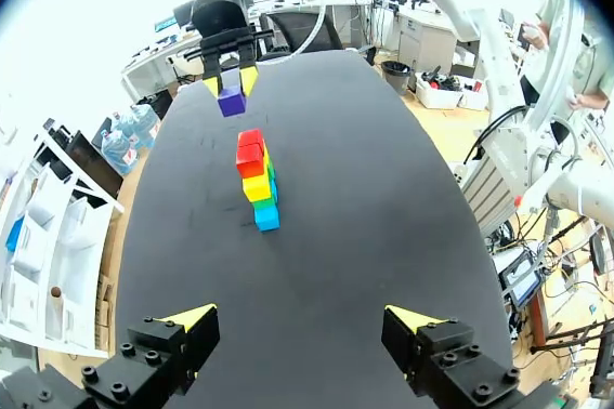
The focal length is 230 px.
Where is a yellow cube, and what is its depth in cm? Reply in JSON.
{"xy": [257, 187], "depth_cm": 28.3}
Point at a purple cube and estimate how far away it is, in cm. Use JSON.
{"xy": [232, 101], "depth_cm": 24.9}
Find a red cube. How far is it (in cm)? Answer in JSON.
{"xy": [249, 156], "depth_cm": 26.9}
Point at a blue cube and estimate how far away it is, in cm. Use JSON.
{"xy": [265, 215], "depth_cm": 32.9}
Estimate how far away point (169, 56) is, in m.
1.486
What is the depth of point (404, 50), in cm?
145.9
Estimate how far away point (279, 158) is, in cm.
41.9
